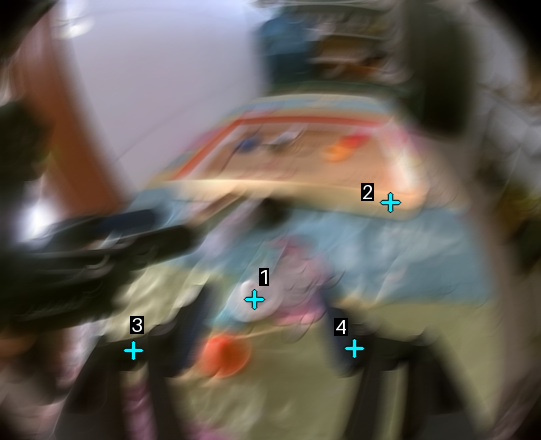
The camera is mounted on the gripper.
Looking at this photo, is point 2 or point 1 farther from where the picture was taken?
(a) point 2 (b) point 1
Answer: (a)
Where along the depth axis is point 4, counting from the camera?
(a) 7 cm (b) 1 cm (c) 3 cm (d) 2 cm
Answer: (a)
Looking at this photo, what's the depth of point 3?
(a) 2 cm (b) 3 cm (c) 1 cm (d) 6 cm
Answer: (d)
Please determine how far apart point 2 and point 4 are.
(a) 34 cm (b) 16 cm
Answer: (b)
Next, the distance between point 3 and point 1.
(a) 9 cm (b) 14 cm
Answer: (a)
